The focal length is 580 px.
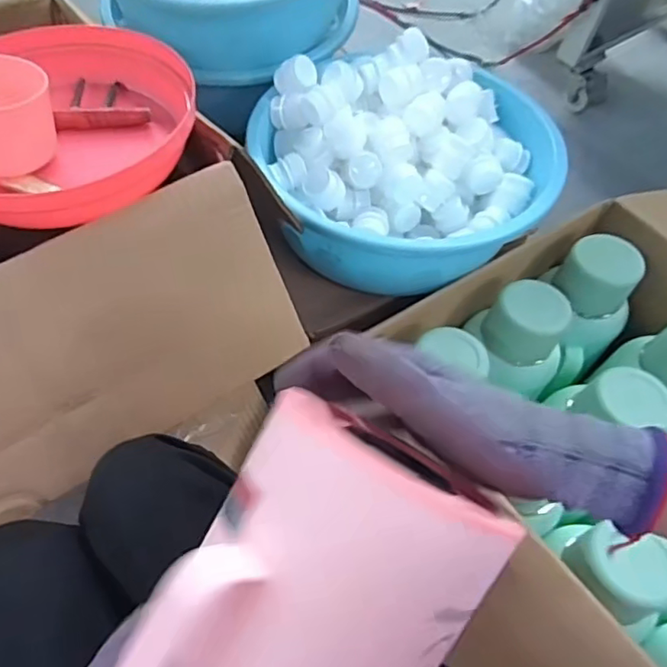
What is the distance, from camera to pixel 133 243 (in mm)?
461

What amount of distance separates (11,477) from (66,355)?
100 mm

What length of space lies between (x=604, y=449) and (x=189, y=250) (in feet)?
1.131

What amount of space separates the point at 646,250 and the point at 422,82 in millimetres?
356

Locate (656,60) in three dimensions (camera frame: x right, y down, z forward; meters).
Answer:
(0.773, -0.659, 1.602)

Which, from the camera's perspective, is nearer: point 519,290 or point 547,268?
point 519,290

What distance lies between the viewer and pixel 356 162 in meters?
0.726

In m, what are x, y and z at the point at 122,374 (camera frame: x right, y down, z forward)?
(-0.176, 0.035, 0.459)

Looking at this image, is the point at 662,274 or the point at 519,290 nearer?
the point at 519,290

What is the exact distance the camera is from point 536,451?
0.898ft

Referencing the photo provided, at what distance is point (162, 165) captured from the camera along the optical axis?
45.8 cm

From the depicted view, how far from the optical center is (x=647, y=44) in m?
1.617

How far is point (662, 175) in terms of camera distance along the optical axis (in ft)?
4.512

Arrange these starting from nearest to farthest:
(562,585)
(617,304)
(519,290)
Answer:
(562,585) → (519,290) → (617,304)

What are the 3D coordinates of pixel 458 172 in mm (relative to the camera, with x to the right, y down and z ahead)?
(142, -189, 745)

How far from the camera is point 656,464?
0.887 feet

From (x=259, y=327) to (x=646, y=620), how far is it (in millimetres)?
482

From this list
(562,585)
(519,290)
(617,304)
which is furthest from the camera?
(617,304)

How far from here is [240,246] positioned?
0.502 m

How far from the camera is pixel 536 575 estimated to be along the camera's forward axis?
53.7cm

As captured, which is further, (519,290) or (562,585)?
(519,290)

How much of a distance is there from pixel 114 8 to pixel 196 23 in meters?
0.139

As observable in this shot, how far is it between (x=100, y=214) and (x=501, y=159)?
50.0cm
